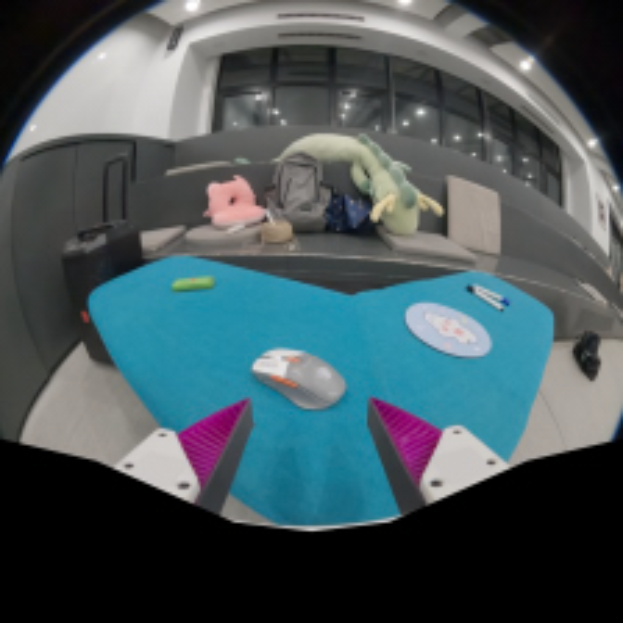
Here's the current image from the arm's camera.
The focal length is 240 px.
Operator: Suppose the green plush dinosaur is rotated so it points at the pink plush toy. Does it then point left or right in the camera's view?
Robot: left
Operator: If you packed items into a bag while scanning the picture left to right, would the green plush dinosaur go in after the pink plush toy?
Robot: yes
